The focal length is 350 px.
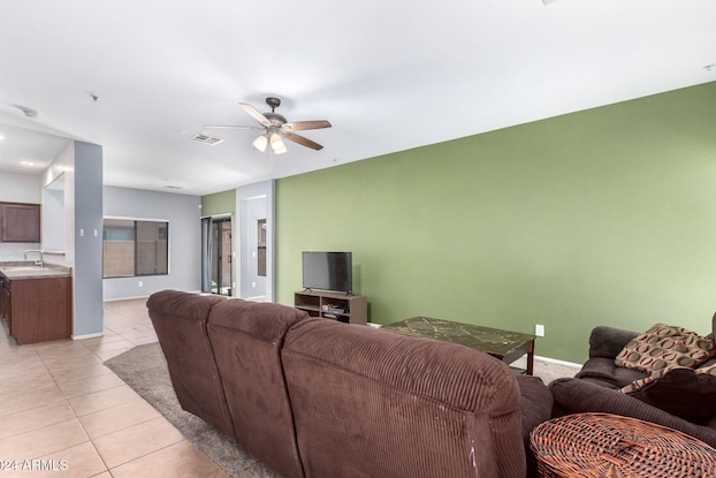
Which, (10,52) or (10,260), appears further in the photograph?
(10,260)

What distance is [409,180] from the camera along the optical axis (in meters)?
5.01

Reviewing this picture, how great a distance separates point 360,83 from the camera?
10.0ft

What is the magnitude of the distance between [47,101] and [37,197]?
437 cm

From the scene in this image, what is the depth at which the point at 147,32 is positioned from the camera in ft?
7.62

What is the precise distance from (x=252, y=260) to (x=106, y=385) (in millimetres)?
5122

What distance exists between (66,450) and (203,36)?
8.95ft

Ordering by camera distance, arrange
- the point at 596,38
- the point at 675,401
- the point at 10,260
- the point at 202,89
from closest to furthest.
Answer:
the point at 675,401, the point at 596,38, the point at 202,89, the point at 10,260

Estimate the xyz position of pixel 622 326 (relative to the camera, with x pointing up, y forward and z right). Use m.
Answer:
(-0.84, 3.38, 2.52)

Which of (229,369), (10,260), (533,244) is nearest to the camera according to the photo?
(229,369)

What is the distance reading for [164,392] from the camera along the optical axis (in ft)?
9.61

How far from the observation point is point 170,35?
7.71 ft

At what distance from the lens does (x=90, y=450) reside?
6.86ft

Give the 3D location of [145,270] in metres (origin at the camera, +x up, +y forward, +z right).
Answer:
(-0.74, 8.36, -5.06)

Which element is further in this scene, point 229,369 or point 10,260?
point 10,260

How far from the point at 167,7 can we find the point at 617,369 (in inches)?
143

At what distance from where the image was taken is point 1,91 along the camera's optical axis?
321 cm

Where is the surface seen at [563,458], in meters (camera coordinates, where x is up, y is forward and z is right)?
(-0.63, 1.01, 0.59)

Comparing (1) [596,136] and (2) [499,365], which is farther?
(1) [596,136]

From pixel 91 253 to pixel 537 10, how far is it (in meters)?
5.55

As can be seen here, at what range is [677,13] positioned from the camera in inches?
85.6

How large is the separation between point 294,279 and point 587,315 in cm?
468

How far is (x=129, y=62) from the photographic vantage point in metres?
2.69
